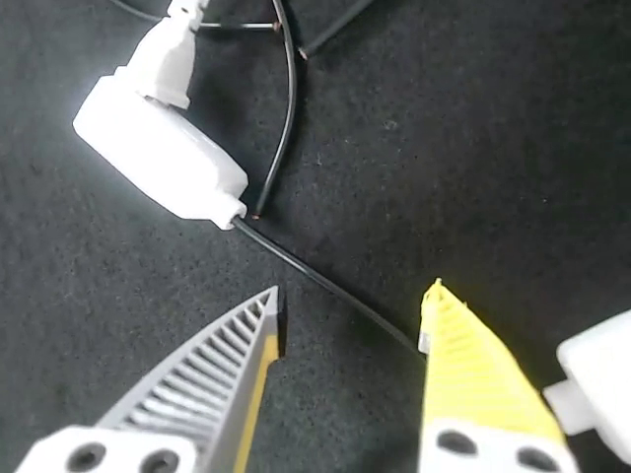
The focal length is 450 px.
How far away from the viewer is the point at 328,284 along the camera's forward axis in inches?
5.29

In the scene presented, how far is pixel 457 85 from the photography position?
0.133 meters

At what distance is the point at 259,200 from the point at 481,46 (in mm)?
81

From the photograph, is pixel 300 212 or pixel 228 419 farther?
pixel 300 212

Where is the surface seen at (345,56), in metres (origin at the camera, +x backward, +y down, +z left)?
(-0.144, -0.056, -0.013)

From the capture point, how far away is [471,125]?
131 mm

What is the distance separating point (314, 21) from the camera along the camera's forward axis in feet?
0.485

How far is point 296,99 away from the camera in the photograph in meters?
0.147

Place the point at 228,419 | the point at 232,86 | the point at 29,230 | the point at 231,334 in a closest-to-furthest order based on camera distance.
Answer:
the point at 228,419 < the point at 231,334 < the point at 232,86 < the point at 29,230

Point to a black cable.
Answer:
[316, 279]

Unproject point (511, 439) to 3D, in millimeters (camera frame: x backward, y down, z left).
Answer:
(-73, 34, -33)

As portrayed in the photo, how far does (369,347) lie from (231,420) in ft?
0.200

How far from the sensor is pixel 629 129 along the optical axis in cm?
11.9

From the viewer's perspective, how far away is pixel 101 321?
164mm

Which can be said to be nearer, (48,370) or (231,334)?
(231,334)

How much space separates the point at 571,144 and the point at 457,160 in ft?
0.097

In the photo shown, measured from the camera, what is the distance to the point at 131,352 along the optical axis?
0.159 meters

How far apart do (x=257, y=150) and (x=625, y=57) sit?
0.109 metres
